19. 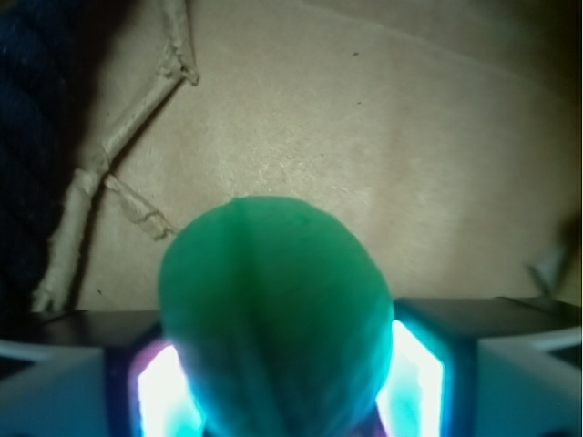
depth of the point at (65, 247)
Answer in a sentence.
It's 2.6 in away.

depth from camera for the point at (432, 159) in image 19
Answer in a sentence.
Its depth is about 2.7 in.

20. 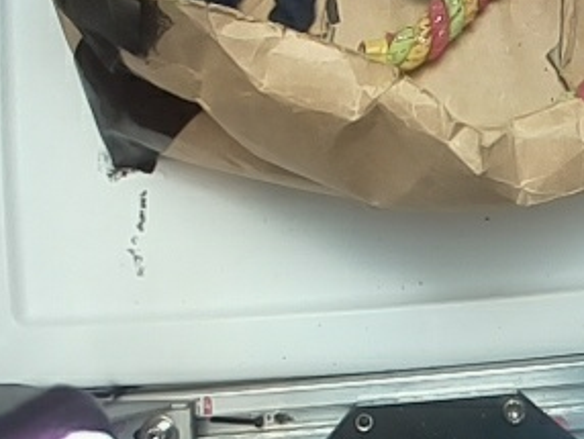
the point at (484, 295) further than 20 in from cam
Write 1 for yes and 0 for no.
0

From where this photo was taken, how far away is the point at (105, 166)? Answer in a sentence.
The camera is 11.9 in from the point at (105, 166).

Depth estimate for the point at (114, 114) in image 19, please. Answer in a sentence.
That's 2.8 in.

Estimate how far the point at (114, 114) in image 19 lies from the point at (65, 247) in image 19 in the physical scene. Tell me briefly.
Roughly 1.3 in.

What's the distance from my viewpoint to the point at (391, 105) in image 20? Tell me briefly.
Close to 7.1 in.

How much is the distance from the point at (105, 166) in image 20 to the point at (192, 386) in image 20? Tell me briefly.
Estimated: 4.1 in.

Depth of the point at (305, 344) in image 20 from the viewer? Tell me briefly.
About 11.4 in from the camera.

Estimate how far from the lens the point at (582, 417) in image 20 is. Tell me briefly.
Around 10.8 in.

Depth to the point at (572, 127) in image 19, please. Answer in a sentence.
Its depth is about 2.5 in.

